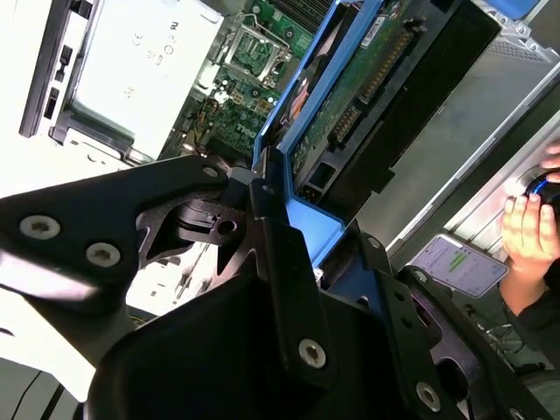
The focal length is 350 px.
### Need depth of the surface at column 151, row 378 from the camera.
The distance between the lens and the surface at column 151, row 378 is 0.056 meters.

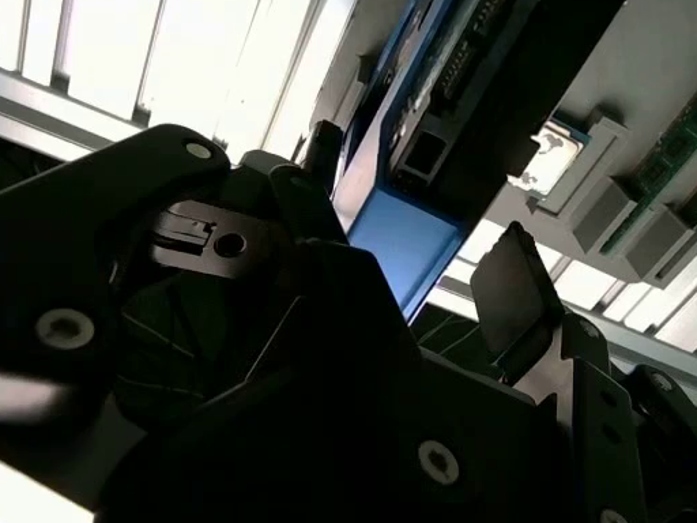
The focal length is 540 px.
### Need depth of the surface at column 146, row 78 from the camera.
The distance between the lens and the surface at column 146, row 78 is 0.257 meters.

